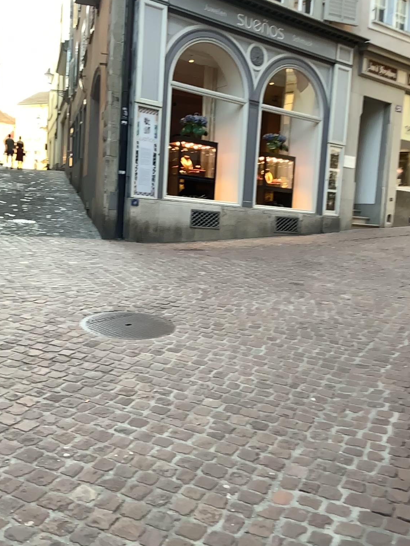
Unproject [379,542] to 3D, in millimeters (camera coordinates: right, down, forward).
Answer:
(615, 954, 2059)

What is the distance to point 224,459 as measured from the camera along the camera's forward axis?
2.59m

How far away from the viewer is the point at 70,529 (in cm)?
203

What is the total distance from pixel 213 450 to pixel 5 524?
37.7 inches

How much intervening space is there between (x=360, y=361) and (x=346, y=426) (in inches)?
42.6

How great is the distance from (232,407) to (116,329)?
1405mm

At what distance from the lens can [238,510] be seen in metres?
2.22

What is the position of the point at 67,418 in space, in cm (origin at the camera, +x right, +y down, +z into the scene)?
(-66, 70, 282)

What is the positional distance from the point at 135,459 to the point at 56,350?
1381 millimetres

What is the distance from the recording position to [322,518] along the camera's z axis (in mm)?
2192

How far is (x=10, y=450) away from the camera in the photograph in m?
2.49

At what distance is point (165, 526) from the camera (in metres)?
2.10

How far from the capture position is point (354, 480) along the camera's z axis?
246 cm

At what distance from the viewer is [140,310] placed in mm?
4793

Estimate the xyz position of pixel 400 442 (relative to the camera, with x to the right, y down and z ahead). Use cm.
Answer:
(95, 83, 281)

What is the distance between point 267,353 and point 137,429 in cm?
149

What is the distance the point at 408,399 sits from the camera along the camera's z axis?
3343 mm
